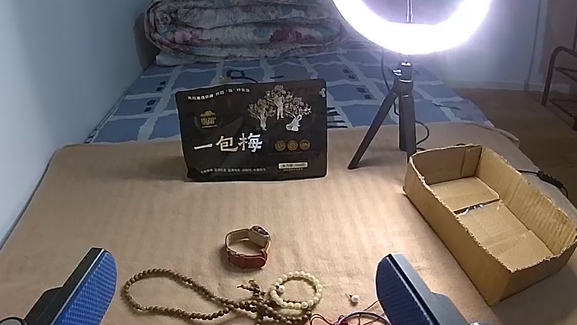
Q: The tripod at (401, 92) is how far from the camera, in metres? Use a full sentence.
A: In this image, the depth of the tripod at (401, 92) is roughly 0.524 metres.
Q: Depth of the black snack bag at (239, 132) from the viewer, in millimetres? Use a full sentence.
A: The z-distance from the camera to the black snack bag at (239, 132) is 586 millimetres.
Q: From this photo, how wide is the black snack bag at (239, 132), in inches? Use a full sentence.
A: To fit around the black snack bag at (239, 132), the fingers should spread 6.3 inches.
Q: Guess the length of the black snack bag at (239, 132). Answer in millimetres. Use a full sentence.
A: The longest measurement of the black snack bag at (239, 132) is around 236 millimetres.
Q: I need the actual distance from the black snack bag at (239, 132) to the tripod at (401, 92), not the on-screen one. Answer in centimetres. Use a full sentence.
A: The actual distance between the black snack bag at (239, 132) and the tripod at (401, 92) is close to 27.1 centimetres.
